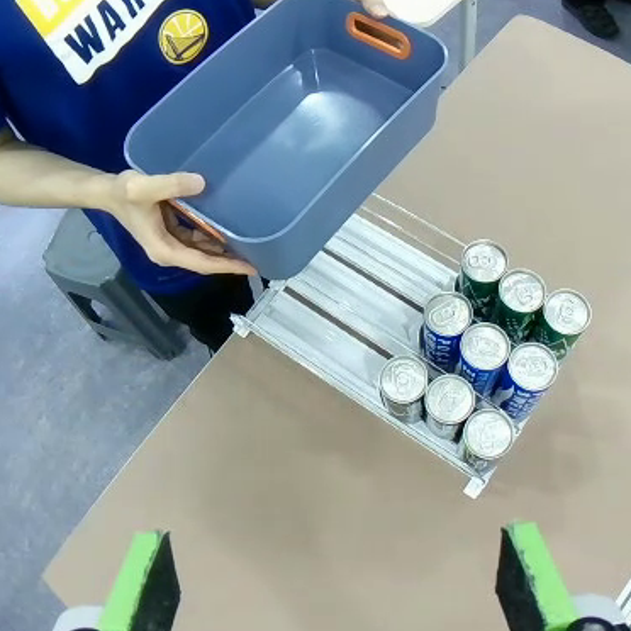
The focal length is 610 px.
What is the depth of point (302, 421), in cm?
75.6
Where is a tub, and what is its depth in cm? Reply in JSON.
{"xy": [287, 128], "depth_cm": 62.3}
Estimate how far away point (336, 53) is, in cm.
61.2
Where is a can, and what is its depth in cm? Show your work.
Location: (484, 353)
Edge pixels: (472, 386), (491, 324)
Apparent size = sqrt((491 - 472)^2 + (386 - 324)^2) = 65 px
Real size: about 6.9 cm
Distance from the camera = focal length * real size / apparent size = 610 * 6.9 / 65 = 64.8 cm
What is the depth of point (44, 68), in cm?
51.5
